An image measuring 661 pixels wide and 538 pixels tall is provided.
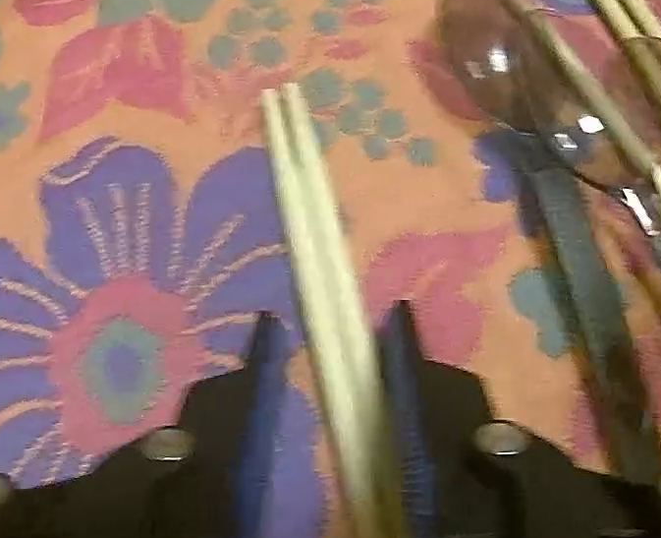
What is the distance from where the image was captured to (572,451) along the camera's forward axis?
0.118 meters

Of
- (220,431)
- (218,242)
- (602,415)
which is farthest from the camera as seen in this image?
(218,242)

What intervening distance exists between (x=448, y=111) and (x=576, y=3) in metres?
0.060

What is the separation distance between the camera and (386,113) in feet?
0.502

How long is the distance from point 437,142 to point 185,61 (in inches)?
3.08

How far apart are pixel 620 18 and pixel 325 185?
0.335 feet

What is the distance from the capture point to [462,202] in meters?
0.142

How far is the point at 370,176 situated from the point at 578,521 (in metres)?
0.099

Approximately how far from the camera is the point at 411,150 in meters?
0.148

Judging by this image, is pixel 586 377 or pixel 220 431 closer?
pixel 220 431

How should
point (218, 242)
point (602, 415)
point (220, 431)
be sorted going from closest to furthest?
point (220, 431) < point (602, 415) < point (218, 242)

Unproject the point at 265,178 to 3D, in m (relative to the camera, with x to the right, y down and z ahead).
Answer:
(-0.016, -0.022, 0.149)

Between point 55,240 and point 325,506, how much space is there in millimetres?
95

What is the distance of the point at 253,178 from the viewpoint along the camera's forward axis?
15.0 cm

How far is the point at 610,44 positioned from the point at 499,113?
0.046 meters

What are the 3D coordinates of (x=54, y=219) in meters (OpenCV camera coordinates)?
(-0.074, -0.011, 0.151)

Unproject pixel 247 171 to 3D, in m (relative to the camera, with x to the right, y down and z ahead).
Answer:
(-0.021, -0.024, 0.150)

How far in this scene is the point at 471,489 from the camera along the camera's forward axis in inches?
3.08

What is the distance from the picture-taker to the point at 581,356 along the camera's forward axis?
12.5 centimetres

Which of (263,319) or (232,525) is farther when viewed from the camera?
(263,319)

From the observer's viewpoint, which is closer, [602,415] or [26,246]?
[602,415]

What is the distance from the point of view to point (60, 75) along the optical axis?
0.171 meters

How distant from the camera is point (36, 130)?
0.535 feet
